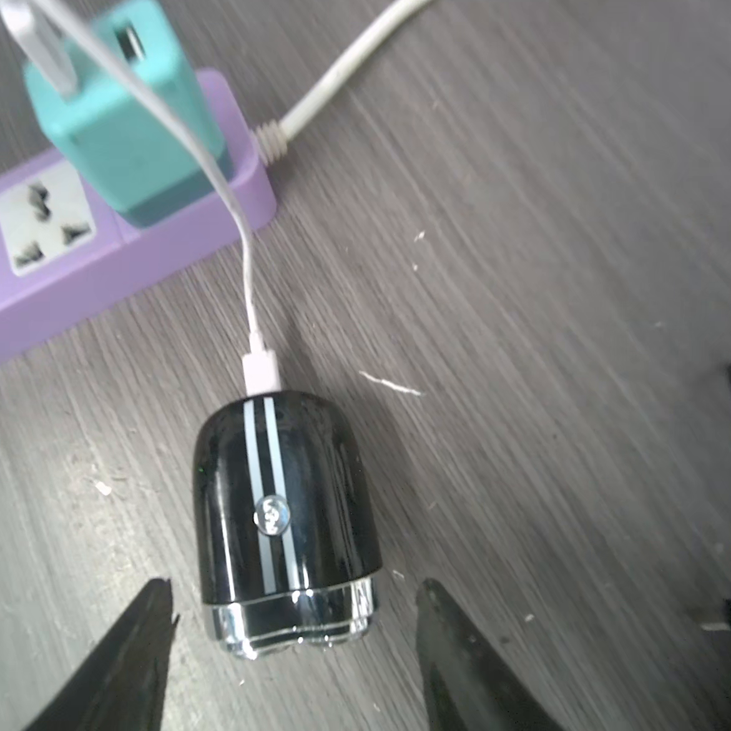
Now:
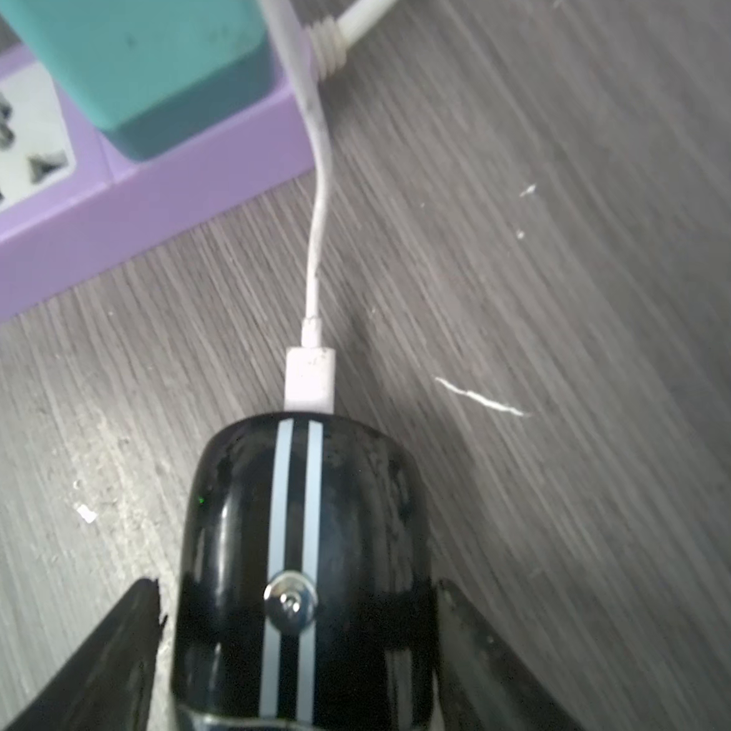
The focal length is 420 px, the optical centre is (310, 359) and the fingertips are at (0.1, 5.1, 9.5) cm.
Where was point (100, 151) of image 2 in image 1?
[114, 221]
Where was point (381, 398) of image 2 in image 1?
[320, 388]
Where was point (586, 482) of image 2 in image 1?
[465, 439]
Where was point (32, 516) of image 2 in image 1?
[60, 494]
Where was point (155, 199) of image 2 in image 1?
[153, 253]
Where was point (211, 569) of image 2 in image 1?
[215, 508]
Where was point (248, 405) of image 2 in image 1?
[224, 399]
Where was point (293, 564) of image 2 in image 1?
[269, 490]
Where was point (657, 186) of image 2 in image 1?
[505, 230]
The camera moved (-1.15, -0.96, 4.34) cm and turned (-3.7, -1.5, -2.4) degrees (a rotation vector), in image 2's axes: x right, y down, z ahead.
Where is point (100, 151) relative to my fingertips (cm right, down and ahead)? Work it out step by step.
In image 1: (114, 221)
Lens distortion: small
Without the rotation = (114, 221) rotated by (3.7, 1.5, 2.4) degrees = (129, 184)
Shift in y = 184 − 151 = 33 px
Pixels from centre = 184 − 359 = -175 px
Depth = (focal length × move down − pixels from centre × move ahead) ÷ shift = (420 × (-0.96) − (-175) × 4.34) ÷ 33 = (-403.2 − (-759.5)) ÷ 33 = 356.3 ÷ 33 = 10.8 cm
Right of the camera ≈ -5.4 cm
Down from the camera ≈ -5.0 cm
From the fingertips = (right, down, depth) − fingertips = (-5.4, -5.0, 10.8) − (0.1, 5.1, 9.5) = (-5.5, -10.1, 1.3) cm
Between the fingers? no
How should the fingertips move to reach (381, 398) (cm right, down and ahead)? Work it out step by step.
In image 1: (320, 388)
Lens distortion: small
Without the rotation = (320, 388) rotated by (3.7, 1.5, 2.4) degrees = (330, 361)
Shift in x = 330 − 381 = -51 px
Pixels from centre = 330 − 310 = 20 px
Depth = (focal length × move right − pixels from centre × move ahead) ÷ shift = (420 × (-1.15) − 20 × 4.34) ÷ (-51) = (-483 − 86.8) ÷ (-51) = -569.8 ÷ (-51) = 11.2 cm
Right of the camera = (x − centre x) × depth ÷ focal length = (381 − 310) × 11.2 ÷ 420 = 1.9 cm
Down from the camera = (y − centre y) × depth ÷ focal length = (398 − 359) × 11.2 ÷ 420 = 1.0 cm
From the fingertips = (right, down, depth) − fingertips = (1.9, 1.0, 11.2) − (0.1, 5.1, 9.5) = (1.8, -4.1, 1.7) cm
Between the fingers? no
